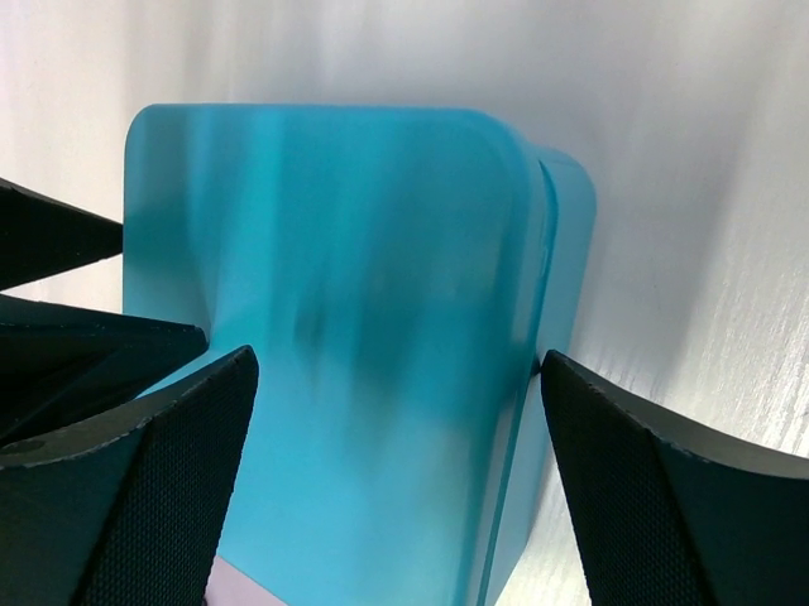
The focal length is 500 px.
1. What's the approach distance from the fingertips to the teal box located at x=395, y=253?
roughly 1.3 centimetres
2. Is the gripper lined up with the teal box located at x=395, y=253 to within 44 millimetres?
yes
